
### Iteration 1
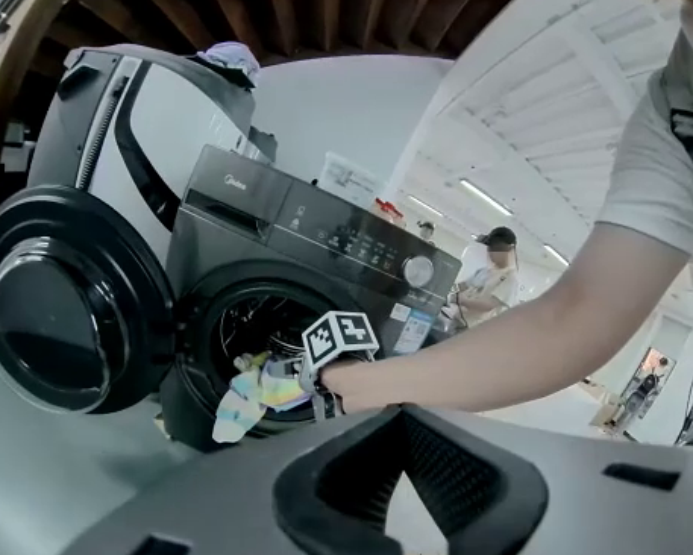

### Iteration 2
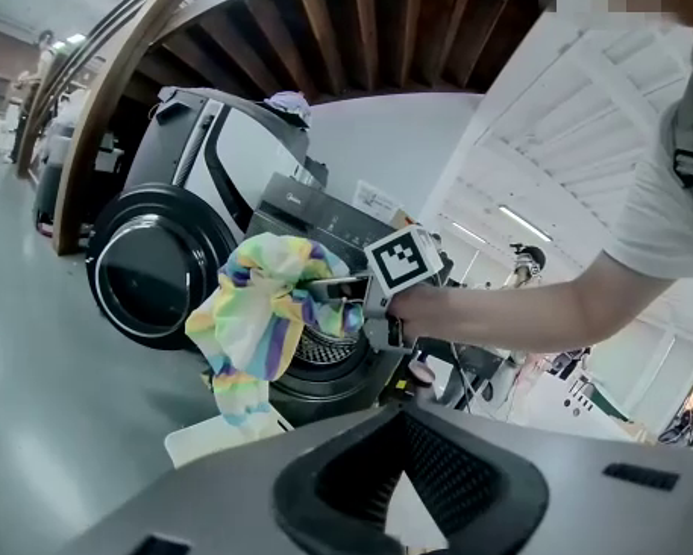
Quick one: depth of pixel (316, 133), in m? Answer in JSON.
{"answer_m": 1.93}
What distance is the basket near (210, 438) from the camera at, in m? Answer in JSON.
{"answer_m": 0.56}
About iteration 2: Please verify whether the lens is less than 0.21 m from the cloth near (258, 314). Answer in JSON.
{"answer": false}
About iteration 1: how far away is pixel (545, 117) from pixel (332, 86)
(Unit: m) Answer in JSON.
{"answer_m": 1.93}
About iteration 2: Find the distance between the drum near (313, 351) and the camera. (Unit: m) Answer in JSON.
{"answer_m": 0.75}
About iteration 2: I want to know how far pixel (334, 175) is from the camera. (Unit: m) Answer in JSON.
{"answer_m": 1.97}
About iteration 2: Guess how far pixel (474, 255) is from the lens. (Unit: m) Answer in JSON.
{"answer_m": 4.62}
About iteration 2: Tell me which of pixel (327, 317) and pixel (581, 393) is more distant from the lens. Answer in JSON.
{"answer": "pixel (581, 393)"}
